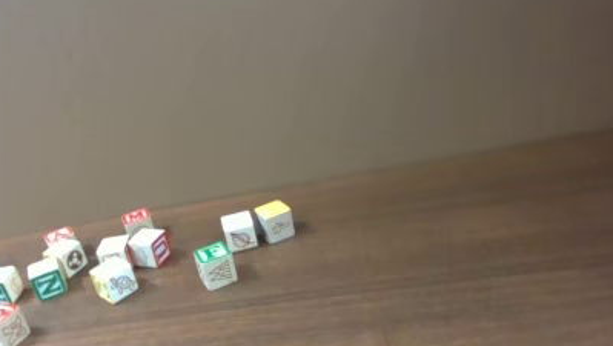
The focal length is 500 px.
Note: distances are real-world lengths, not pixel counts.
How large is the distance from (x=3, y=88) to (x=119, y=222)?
0.691 feet

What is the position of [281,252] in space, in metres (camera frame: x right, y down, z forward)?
(-0.025, 0.078, 0.487)

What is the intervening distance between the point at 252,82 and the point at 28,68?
261mm

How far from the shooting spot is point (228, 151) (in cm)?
61.1

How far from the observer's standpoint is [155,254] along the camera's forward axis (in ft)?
1.603

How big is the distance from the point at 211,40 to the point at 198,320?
12.37 inches

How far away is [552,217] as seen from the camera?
19.05 inches

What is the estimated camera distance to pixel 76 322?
1.381 ft

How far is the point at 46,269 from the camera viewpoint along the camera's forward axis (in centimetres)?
46.4

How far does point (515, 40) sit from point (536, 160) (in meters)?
0.135

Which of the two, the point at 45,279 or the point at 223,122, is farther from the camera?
the point at 223,122

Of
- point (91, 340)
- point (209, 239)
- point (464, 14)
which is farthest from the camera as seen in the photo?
point (464, 14)

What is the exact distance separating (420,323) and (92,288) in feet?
1.021

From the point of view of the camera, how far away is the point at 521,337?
35.0 cm

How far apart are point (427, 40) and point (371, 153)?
0.462 feet

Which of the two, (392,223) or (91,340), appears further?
(392,223)

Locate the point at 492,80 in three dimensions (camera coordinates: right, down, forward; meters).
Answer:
(0.208, -0.104, 0.617)

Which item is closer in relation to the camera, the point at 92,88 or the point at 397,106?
the point at 92,88

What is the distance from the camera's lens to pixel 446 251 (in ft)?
1.492

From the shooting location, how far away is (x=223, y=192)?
24.84 inches

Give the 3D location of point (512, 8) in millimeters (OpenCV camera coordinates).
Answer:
(217, -176, 589)

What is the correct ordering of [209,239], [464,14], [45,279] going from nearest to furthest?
[45,279]
[209,239]
[464,14]

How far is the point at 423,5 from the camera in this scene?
1.887 ft
